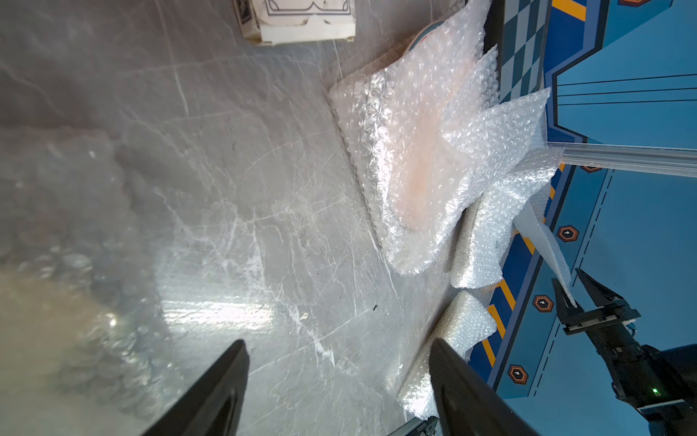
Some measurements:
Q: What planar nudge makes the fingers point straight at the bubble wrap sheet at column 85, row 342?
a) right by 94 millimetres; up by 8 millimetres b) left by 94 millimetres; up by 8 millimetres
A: b) left by 94 millimetres; up by 8 millimetres
